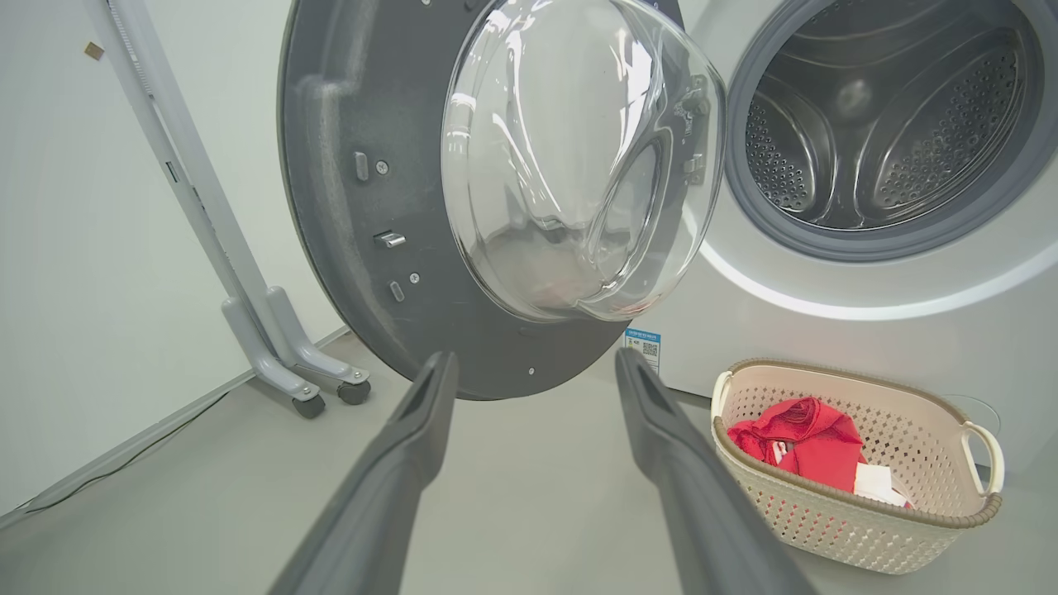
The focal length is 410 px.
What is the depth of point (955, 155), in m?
0.628
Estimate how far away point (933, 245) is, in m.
0.450
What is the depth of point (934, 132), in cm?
62.9
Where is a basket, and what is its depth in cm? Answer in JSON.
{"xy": [867, 521], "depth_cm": 41.6}
